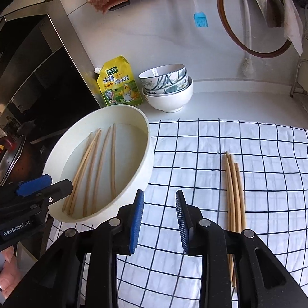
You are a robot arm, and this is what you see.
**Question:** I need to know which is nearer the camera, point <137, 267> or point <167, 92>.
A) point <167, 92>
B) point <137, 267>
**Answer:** B

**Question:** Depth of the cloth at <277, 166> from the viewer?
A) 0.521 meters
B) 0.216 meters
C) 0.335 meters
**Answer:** B

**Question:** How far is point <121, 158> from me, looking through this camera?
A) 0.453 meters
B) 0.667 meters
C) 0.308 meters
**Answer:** C

